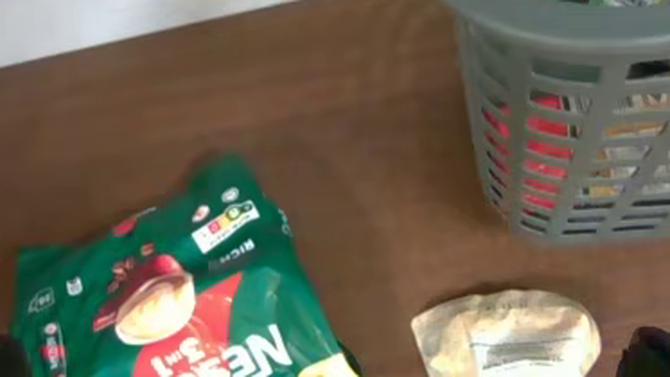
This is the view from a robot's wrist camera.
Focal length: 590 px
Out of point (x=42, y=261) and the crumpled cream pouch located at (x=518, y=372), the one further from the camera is point (x=42, y=261).
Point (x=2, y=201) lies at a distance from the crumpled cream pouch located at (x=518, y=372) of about 47 centimeters.
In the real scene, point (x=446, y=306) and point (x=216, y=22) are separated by 39 centimeters, point to point.
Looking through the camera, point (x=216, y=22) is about 61 centimeters away.
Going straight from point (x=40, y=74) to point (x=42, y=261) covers 27 centimeters.
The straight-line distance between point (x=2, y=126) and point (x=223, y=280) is 37 centimeters.
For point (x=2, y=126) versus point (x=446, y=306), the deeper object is point (x=2, y=126).
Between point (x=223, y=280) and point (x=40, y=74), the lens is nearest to point (x=223, y=280).
